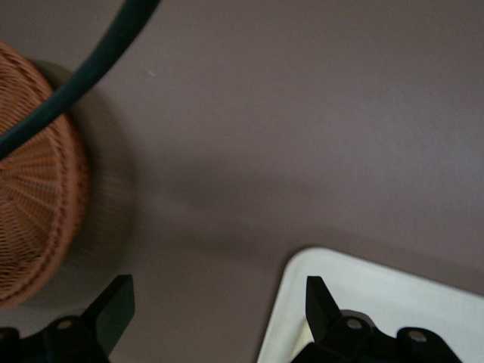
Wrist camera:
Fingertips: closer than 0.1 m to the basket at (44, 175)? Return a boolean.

false

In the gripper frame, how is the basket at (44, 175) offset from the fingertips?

left: 0.209 m, up: 0.036 m, forward: 0.170 m

